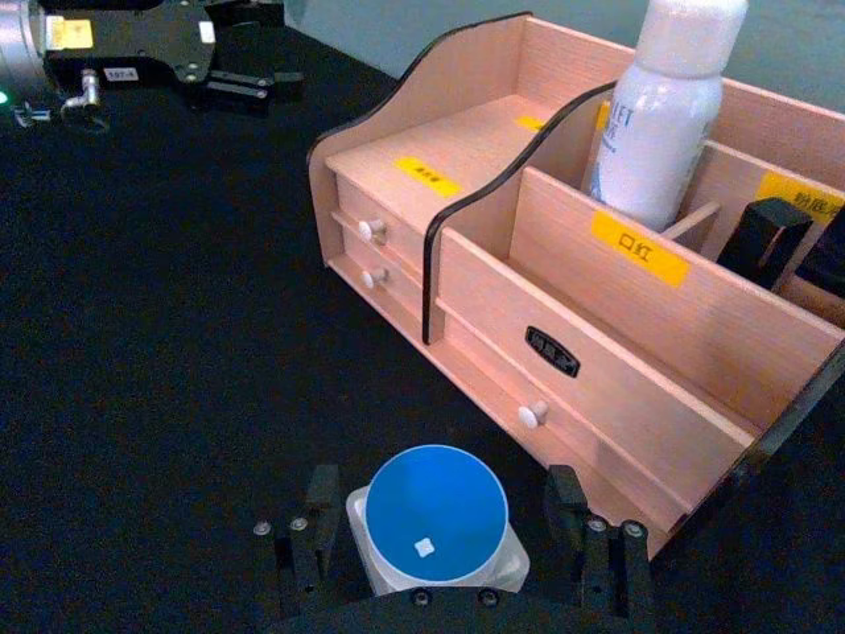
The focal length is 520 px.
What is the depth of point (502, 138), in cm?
34.7
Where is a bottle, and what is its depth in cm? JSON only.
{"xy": [667, 98], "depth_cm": 21.2}
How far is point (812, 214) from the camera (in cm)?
22.9
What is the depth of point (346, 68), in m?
0.67
